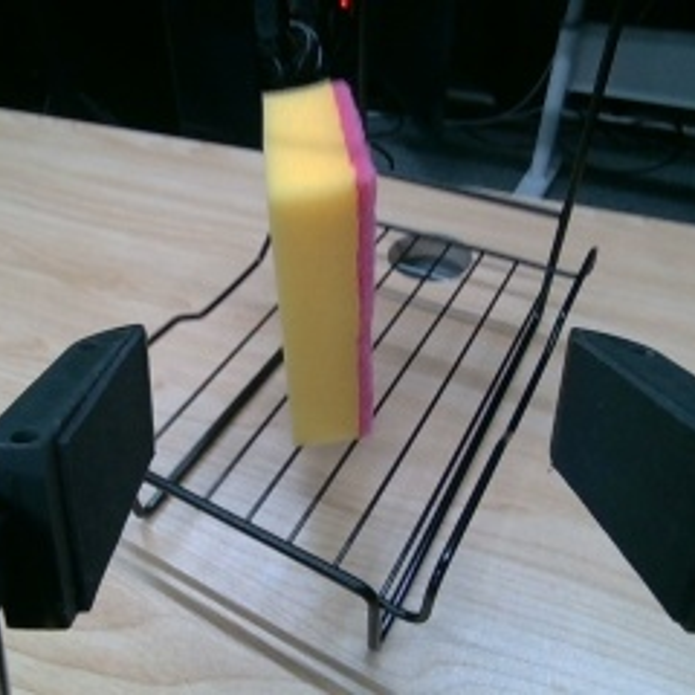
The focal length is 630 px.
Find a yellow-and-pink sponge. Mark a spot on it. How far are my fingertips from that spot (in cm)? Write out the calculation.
Where the fingertips would meet: pixel (352, 384), depth: about 11.2 cm
Yellow-and-pink sponge: pixel (325, 262), depth: about 18.3 cm
Forward = object depth - fingertip depth = 18.3 - 11.2 = 7.1 cm
Right of the fingertips: about -0.2 cm
Down from the fingertips: about -3.1 cm
Distance = sqrt(forward^2 + right^2 + down^2) = sqrt(7.1^2 + (-0.2)^2 + (-3.1)^2) = 7.7 cm
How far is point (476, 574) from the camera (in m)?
0.234
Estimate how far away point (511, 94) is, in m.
1.881
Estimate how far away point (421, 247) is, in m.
0.384
